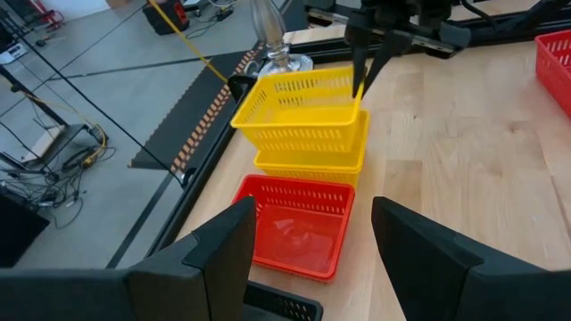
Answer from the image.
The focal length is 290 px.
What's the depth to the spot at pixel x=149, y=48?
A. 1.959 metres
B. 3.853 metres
B.
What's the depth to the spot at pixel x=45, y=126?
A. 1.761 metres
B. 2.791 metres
B.
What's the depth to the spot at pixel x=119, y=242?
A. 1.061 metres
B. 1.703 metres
B.
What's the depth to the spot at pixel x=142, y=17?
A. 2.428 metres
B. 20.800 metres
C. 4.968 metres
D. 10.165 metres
C.
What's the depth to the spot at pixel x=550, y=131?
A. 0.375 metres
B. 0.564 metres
A.
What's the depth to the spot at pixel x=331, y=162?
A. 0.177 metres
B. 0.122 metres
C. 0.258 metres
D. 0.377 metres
D.
